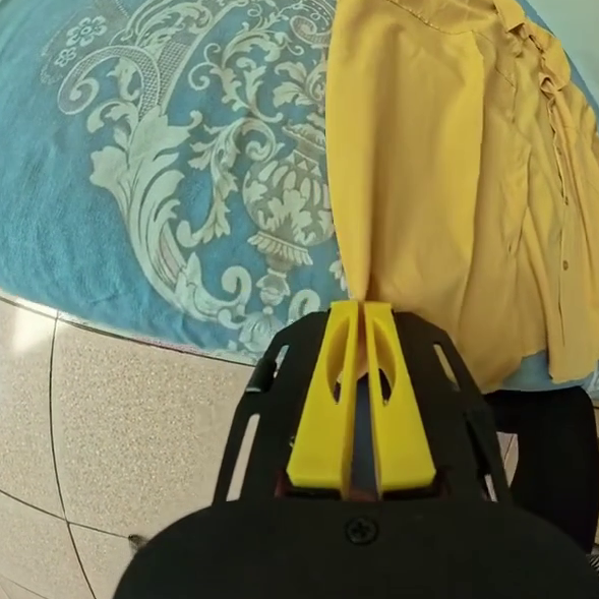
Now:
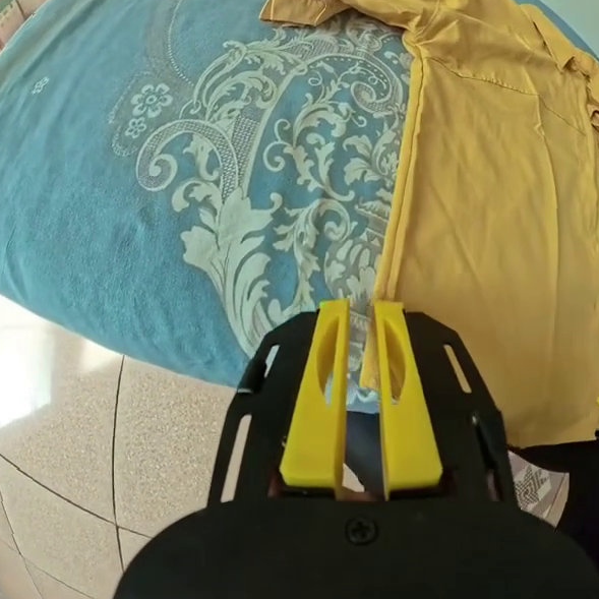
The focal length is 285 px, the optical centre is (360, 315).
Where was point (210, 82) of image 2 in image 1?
[146, 13]
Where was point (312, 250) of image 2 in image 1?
[231, 169]
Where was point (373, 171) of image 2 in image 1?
[306, 96]
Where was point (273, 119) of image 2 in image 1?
[203, 43]
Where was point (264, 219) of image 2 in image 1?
[181, 135]
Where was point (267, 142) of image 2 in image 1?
[195, 63]
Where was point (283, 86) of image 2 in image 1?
[219, 15]
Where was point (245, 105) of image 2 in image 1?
[178, 31]
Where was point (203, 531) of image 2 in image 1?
on the gripper
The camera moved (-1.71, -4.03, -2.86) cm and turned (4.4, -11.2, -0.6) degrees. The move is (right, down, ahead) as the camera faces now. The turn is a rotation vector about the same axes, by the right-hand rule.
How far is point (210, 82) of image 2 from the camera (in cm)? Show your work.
Same point in image 1: (146, 13)
Lens distortion: too large to triangulate
Estimated depth: about 20.4 cm
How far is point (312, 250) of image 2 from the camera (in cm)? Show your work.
Same point in image 1: (231, 169)
Lens distortion: too large to triangulate
Estimated depth: about 23.6 cm
